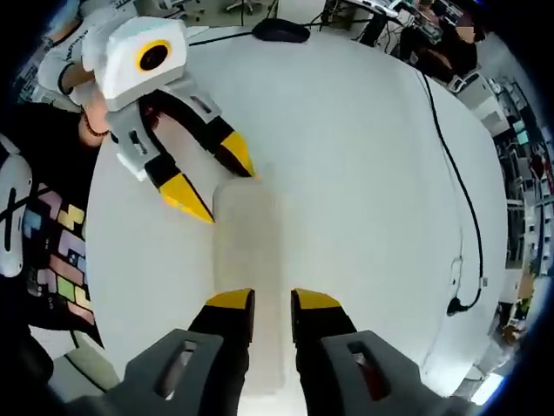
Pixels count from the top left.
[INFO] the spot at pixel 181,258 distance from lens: 16.0 centimeters
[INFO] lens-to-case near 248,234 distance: 14.8 centimeters
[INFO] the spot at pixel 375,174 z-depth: 19.0 centimeters
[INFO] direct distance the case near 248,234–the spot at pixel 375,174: 15.7 centimeters
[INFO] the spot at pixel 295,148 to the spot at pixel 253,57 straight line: 16.9 centimeters
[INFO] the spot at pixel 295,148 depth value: 18.5 centimeters
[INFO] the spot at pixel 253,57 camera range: 20.3 centimeters
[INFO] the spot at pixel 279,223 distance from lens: 17.3 centimeters
